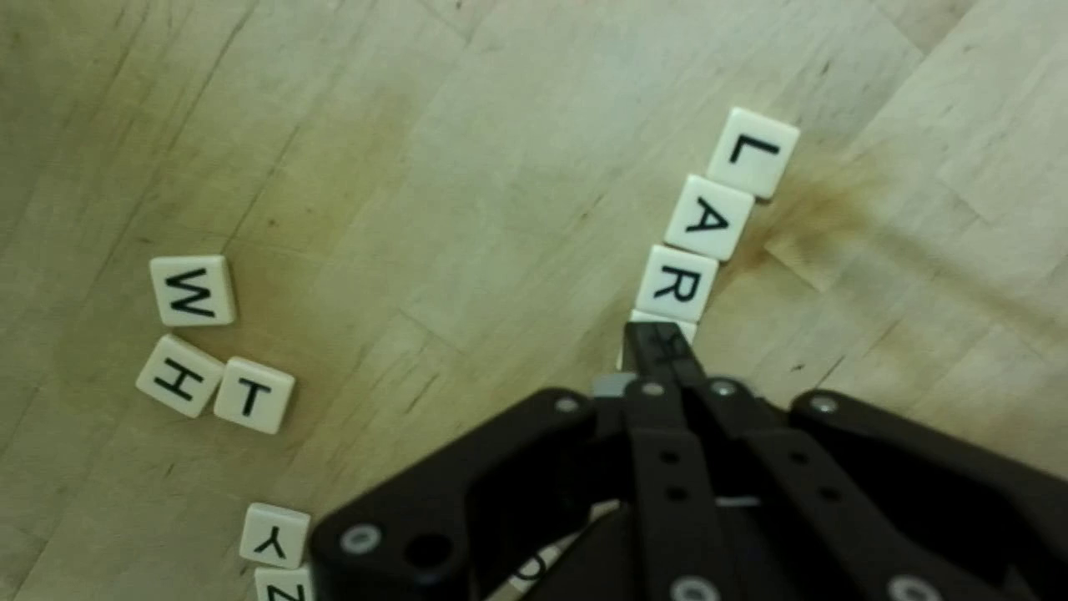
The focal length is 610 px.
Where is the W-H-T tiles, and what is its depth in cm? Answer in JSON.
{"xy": [192, 292], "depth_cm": 16.4}
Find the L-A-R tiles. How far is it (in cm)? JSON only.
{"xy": [708, 218], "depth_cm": 16.1}
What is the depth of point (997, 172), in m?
0.162
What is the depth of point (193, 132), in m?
0.155
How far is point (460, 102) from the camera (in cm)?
15.4
